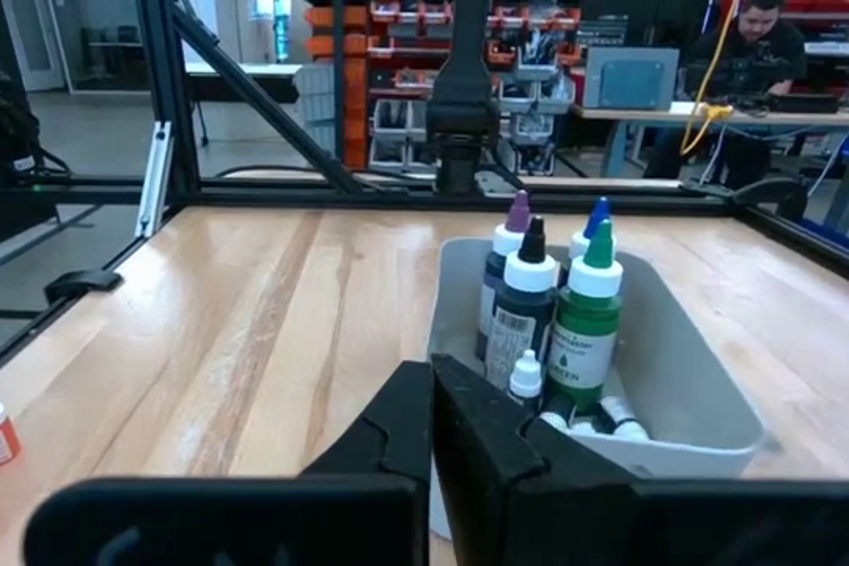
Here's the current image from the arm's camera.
Looking through the camera, the black-tipped bottle near (525, 296) is about 28.7 cm away.
The white cap near (525, 378) lies at roughly 28.7 cm from the camera.
The purple-tipped bottle near (508, 235) has a depth from the camera of 32.0 cm.
The physical length of the green-tipped bottle near (582, 348) comes to roughly 10.3 cm.
